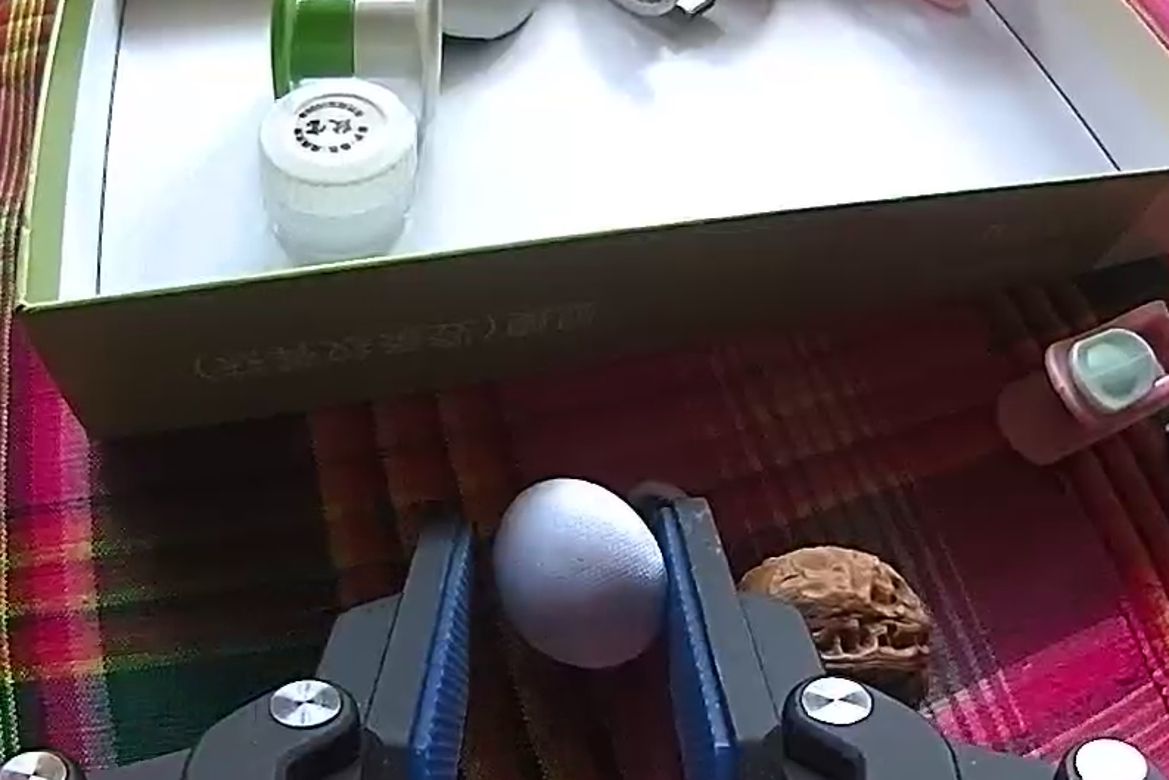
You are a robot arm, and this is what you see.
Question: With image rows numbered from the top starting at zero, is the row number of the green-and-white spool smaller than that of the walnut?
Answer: yes

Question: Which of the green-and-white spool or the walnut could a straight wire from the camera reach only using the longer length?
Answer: the green-and-white spool

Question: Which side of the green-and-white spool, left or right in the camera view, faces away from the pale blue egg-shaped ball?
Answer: left

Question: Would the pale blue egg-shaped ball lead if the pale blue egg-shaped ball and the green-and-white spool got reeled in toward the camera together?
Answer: yes

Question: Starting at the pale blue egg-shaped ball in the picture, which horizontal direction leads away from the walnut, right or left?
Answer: left

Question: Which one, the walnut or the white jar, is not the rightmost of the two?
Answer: the white jar

